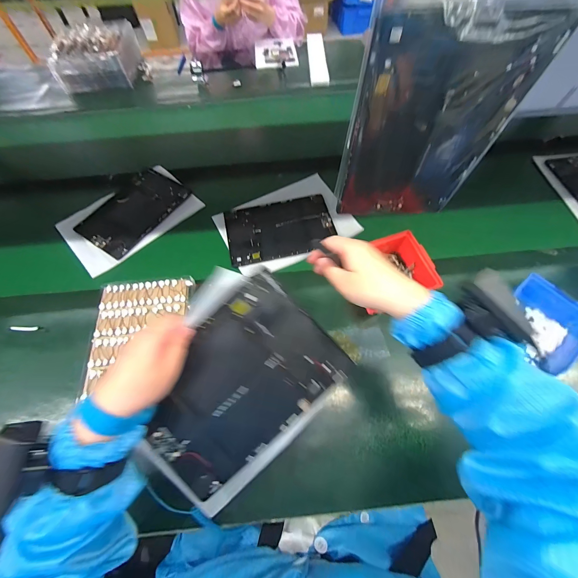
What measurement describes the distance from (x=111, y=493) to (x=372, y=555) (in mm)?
378

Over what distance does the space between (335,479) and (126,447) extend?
300 millimetres

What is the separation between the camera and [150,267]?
55.5 centimetres

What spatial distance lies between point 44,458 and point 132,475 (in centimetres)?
8.9

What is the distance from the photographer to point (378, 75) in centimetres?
24.5

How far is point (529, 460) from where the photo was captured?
0.723ft

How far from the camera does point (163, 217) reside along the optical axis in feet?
2.05

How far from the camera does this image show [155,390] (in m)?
0.27

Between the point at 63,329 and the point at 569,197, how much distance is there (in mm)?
1125

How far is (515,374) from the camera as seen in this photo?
0.24m

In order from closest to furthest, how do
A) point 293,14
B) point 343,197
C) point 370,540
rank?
point 343,197
point 370,540
point 293,14

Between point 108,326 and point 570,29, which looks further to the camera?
point 108,326

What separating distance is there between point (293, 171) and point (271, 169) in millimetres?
57

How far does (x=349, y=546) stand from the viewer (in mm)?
397

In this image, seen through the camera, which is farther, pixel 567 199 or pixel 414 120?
pixel 567 199

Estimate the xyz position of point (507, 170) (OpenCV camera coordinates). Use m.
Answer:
(0.567, -0.308, 0.708)

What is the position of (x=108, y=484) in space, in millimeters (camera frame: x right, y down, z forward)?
(-180, 194, 271)

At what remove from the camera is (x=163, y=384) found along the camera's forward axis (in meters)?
0.27

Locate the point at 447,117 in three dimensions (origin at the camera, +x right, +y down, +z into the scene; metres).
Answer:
(0.159, -0.173, 0.274)

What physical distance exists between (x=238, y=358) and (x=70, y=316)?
41.8 centimetres

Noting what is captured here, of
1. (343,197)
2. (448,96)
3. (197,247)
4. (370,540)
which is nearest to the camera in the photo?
(448,96)

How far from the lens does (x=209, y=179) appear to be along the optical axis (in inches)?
27.32

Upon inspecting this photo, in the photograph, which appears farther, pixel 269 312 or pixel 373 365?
pixel 373 365
